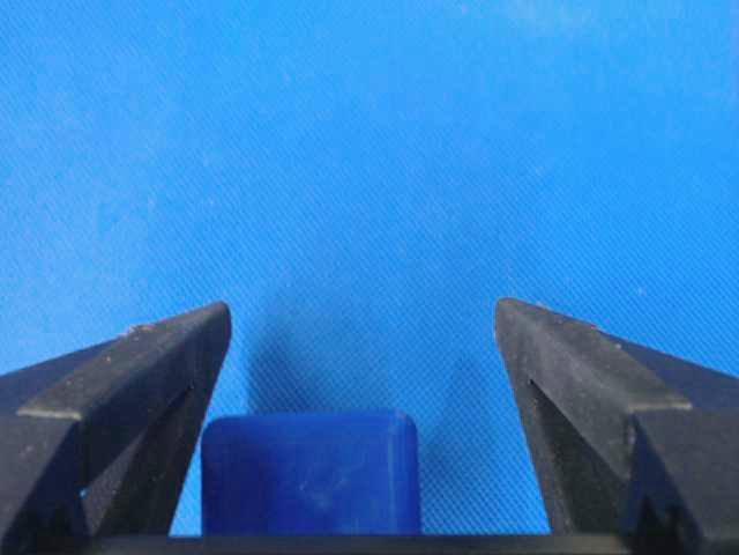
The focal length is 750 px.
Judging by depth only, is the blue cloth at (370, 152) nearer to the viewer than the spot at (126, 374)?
No

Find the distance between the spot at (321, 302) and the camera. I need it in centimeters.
17.8 centimeters

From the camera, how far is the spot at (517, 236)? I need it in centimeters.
18.4 centimeters

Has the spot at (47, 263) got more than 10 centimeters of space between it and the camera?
Yes

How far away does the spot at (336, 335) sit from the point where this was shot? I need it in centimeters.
17.7 centimeters

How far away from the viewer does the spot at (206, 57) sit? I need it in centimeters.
18.8 centimeters

